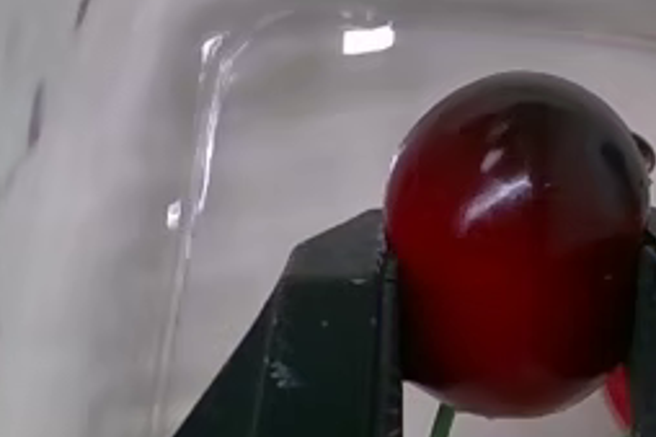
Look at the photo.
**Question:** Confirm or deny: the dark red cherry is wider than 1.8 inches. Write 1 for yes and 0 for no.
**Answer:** 0

